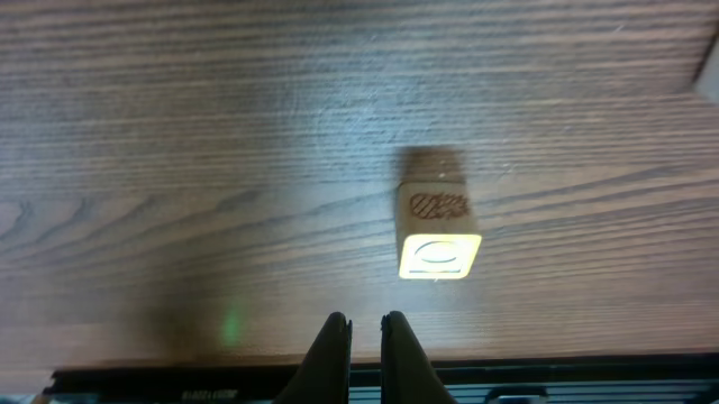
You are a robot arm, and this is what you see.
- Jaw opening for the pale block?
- roughly 1.2 in
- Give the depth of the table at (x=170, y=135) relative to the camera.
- roughly 5.6 in
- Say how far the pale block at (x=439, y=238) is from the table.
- roughly 4.5 in
